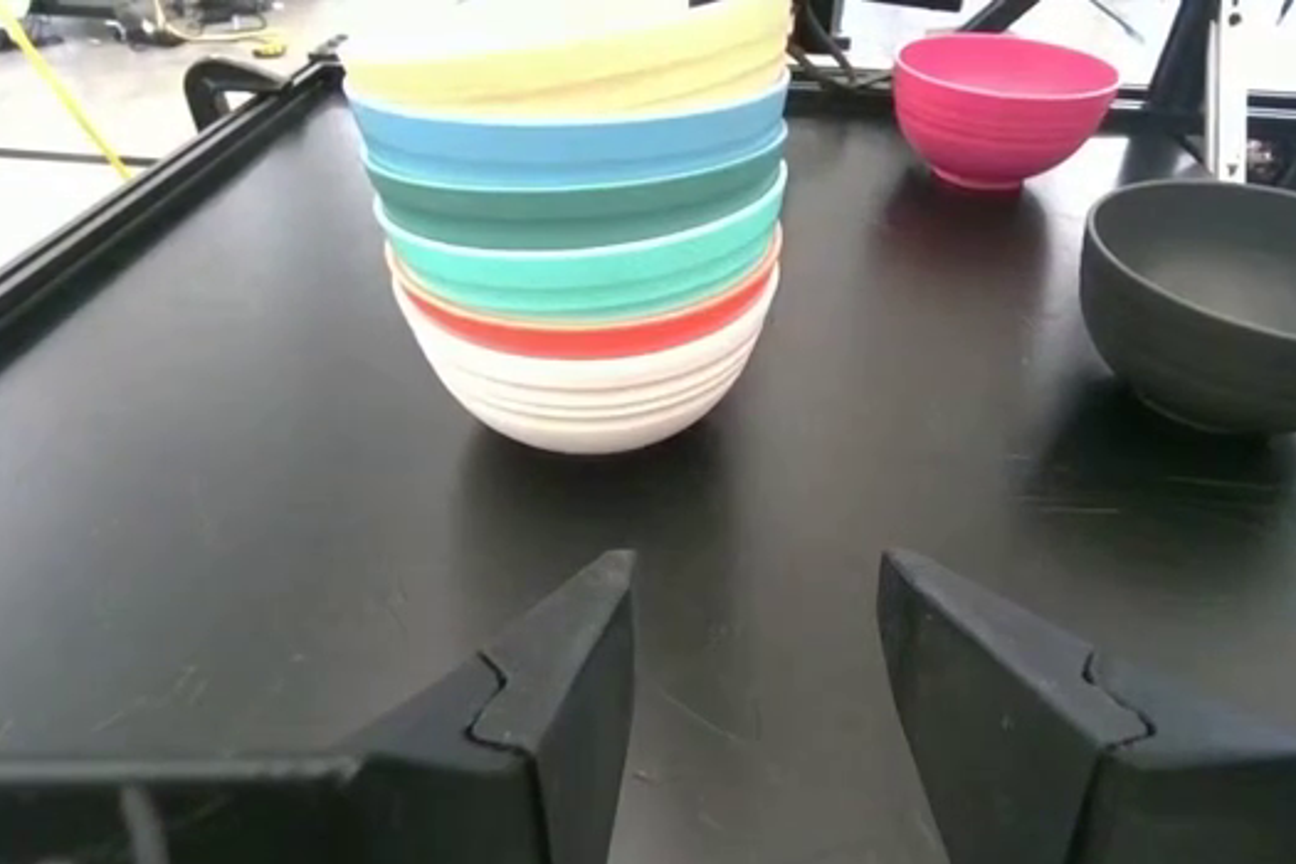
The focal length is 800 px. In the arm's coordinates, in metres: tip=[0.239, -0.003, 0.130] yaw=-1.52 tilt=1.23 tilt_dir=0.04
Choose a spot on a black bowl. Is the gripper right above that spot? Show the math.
Black bowl: at (1279, 309)
Spot straight below the gripper: below the picture
Offset right in the picture ≈ 0.278 m
Offset up in the picture ≈ 0.267 m
Picture right, in the arm's axes = (cos(yaw), sin(yaw)) = (cos(-1.52), sin(-1.52)) = (0.051, -0.999)
Picture up, in the arm's axes = (-sin(yaw), cos(yaw)) = (0.999, 0.051)
Move = offset right × picture right + offset up × picture up = 0.278 × (0.051, -0.999) + 0.267 × (0.999, 0.051) = (0.281, -0.264) m
New position = tip + move = (0.239, -0.003) + (0.281, -0.264) = (0.520, -0.267) m
Distance to move = √(0.281² + (-0.264)²) = 0.386 m
Lined up (within 0.02 m)? 0.386 ≥ 0.02, so no
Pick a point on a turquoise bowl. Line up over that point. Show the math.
Turquoise bowl: at (630, 280)
Spot straight below the gripper: below the picture
Offset right in the picture ≈ -0.027 m
Offset up in the picture ≈ 0.151 m
Picture right, in the arm's axes = (cos(yaw), sin(yaw)) = (cos(-1.52), sin(-1.52)) = (0.051, -0.999)
Picture up, in the arm's axes = (-sin(yaw), cos(yaw)) = (0.999, 0.051)
Move = offset right × picture right + offset up × picture up = -0.027 × (0.051, -0.999) + 0.151 × (0.999, 0.051) = (0.149, 0.035) m
New position = tip + move = (0.239, -0.003) + (0.149, 0.035) = (0.388, 0.032) m
Distance to move = √(0.149² + 0.035²) = 0.153 m
Lined up already (within 0.02 m)? 0.153 ≥ 0.02, so no
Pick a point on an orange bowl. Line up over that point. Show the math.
Orange bowl: at (512, 334)
Spot straight below the gripper: below the picture
Offset right in the picture ≈ -0.065 m
Offset up in the picture ≈ 0.150 m
Picture right, in the arm's axes = (cos(yaw), sin(yaw)) = (cos(-1.52), sin(-1.52)) = (0.051, -0.999)
Picture up, in the arm's axes = (-sin(yaw), cos(yaw)) = (0.999, 0.051)
Move = offset right × picture right + offset up × picture up = -0.065 × (0.051, -0.999) + 0.150 × (0.999, 0.051) = (0.147, 0.073) m
New position = tip + move = (0.239, -0.003) + (0.147, 0.073) = (0.386, 0.070) m
Distance to move = √(0.147² + 0.073²) = 0.164 m
Lined up already (within 0.02 m)? 0.164 ≥ 0.02, so no
